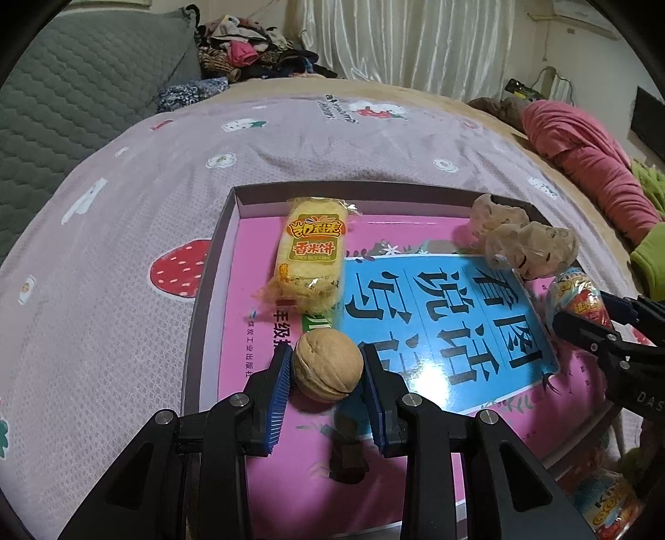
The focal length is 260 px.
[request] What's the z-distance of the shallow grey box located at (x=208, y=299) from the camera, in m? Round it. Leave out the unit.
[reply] 0.13
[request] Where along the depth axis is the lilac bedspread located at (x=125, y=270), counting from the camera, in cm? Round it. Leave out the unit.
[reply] 15
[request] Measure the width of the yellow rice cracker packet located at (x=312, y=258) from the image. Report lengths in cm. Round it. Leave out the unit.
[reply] 4
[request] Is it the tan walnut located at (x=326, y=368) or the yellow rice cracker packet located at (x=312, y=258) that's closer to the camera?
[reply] tan walnut
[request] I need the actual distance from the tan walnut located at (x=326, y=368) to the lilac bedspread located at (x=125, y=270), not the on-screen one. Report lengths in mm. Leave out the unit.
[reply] 172
